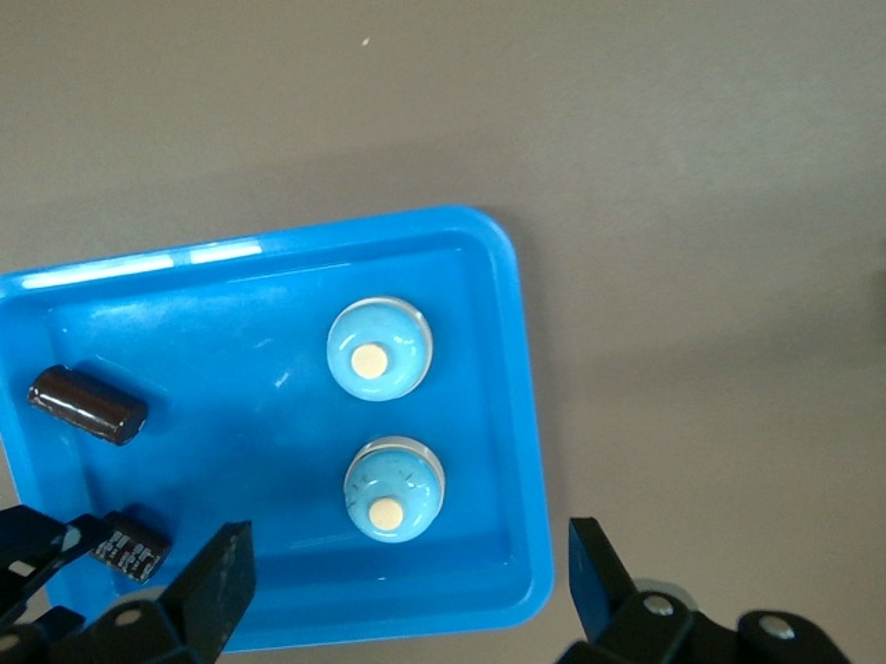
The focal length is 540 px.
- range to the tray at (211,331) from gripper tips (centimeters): 23.6
